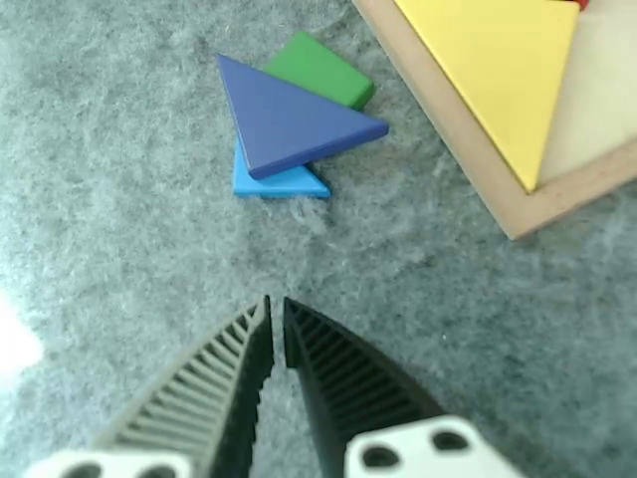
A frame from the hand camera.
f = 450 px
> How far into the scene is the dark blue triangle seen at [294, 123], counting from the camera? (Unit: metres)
0.142 meters.
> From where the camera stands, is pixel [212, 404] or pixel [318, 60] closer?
Pixel [212, 404].
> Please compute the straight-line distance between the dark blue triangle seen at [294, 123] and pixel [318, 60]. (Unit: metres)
0.031 meters.
